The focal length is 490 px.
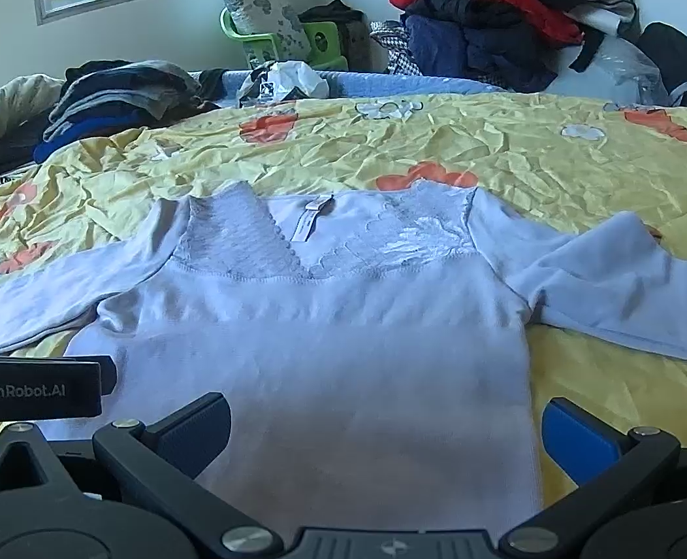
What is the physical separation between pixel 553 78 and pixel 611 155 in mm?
1206

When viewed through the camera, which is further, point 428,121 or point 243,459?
point 428,121

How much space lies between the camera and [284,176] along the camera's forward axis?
1.666 ft

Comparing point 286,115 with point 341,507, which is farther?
point 286,115

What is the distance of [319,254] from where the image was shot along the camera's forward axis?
363 millimetres

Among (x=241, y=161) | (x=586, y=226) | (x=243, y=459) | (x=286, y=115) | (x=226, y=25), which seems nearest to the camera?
(x=243, y=459)

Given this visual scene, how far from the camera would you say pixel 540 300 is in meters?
0.273

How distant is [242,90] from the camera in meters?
0.916

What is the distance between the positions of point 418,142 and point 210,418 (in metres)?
0.503

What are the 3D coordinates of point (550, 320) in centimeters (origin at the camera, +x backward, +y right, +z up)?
(-26.8, 12.1, -2.4)

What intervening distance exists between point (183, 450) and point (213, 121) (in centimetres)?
74.3

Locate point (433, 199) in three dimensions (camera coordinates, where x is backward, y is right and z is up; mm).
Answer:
(-414, 77, 70)

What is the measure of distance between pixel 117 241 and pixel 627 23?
1.897 m

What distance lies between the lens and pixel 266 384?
10.14 inches

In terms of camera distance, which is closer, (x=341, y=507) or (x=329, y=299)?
(x=341, y=507)

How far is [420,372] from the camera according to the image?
0.250 m

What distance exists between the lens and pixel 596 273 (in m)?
0.282

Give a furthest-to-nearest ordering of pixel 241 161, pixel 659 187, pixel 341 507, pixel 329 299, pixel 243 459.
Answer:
pixel 241 161, pixel 659 187, pixel 329 299, pixel 243 459, pixel 341 507

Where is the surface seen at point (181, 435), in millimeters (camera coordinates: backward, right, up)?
(-103, -38, -35)

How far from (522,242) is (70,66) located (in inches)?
85.15

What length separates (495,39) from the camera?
1.362 meters

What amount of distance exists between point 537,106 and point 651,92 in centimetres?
111.3

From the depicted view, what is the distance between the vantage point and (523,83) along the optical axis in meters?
1.445
